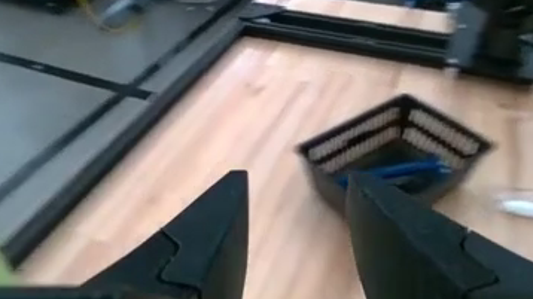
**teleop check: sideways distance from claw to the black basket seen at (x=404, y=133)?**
To be in line with the black basket seen at (x=404, y=133), the fingertips should slide 14.9 cm right.

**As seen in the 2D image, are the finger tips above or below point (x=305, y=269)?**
In the 2D image, the finger tips are above point (x=305, y=269).

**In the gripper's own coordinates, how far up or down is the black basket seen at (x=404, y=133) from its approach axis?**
The TCP, moving up or down in the end effector's frame to center on the black basket seen at (x=404, y=133), needs to go 14.4 cm down.

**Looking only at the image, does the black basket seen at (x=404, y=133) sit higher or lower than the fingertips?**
The black basket seen at (x=404, y=133) is higher in the image.

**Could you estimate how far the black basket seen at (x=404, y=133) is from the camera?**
As far as I can tell, the black basket seen at (x=404, y=133) is 52.7 cm from the camera.

